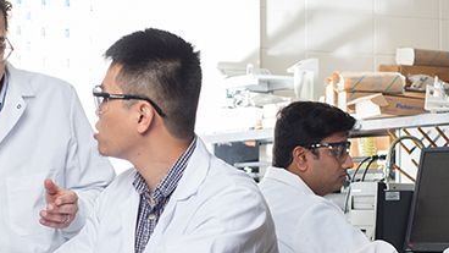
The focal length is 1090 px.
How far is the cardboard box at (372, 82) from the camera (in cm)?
483.2
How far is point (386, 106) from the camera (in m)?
4.250
